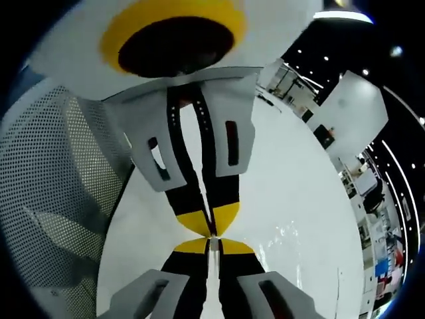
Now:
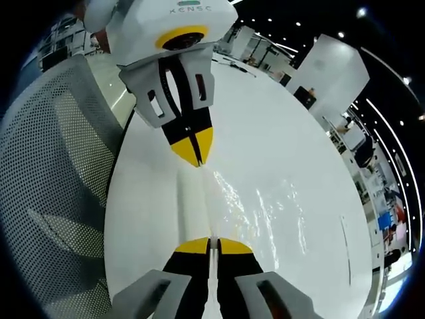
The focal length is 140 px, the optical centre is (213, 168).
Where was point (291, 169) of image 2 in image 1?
[301, 223]
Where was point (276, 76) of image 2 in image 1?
[298, 110]
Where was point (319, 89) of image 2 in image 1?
[339, 129]
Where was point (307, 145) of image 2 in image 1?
[321, 195]
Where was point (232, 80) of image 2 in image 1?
[258, 113]
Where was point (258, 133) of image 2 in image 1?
[276, 181]
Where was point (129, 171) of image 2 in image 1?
[131, 209]
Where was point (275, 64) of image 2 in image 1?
[299, 98]
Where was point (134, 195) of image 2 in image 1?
[132, 237]
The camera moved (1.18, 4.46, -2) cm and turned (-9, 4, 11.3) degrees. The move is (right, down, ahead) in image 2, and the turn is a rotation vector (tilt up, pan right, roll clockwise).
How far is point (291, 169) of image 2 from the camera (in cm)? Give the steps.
Match in image 1: (301, 223)
Lens distortion: too large to triangulate
Estimated depth ≈ 31.5 cm
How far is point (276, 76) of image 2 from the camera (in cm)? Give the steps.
Match in image 1: (298, 110)
Lens distortion: too large to triangulate
Estimated depth ≈ 359.6 cm
